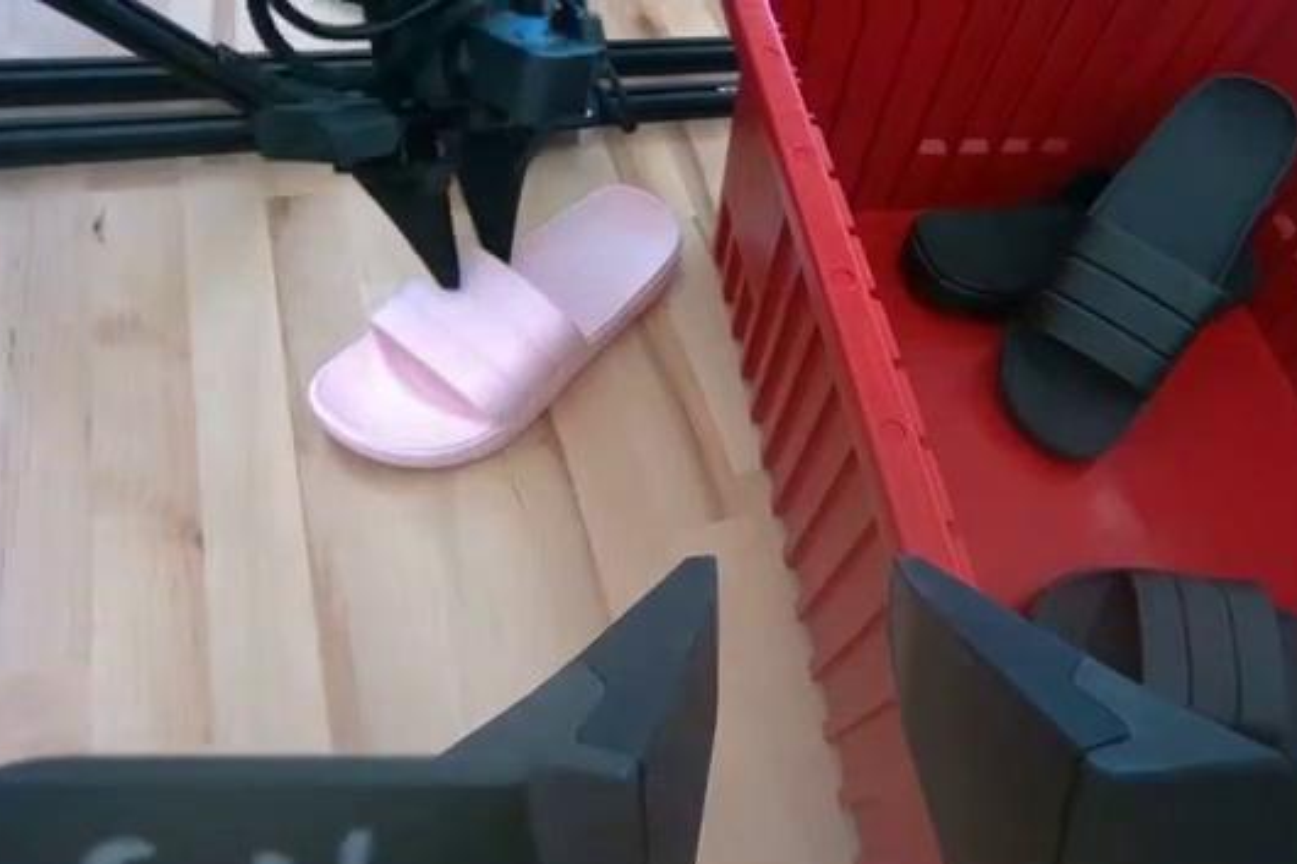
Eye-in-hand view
Which direction should the pink slide at pixel (441, 383) be nudged, right or left, to bring it sideways toward the black slide at pixel (1100, 338) in the picture?
=> right
Suppose I flip the picture like a mirror. Where does the pink slide at pixel (441, 383) land relative to the black slide at pixel (1100, 338): left or right?
=> right
